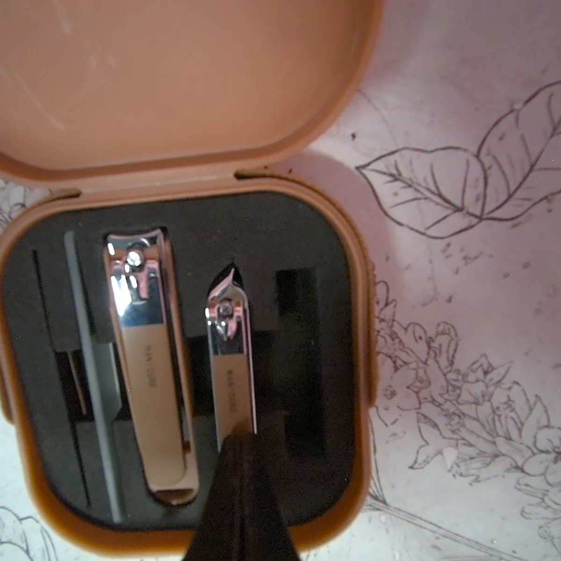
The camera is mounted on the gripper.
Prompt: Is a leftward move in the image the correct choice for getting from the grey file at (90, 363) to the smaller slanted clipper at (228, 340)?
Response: No.

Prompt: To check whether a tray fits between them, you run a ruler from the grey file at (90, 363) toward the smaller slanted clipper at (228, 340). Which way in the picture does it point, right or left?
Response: Right.

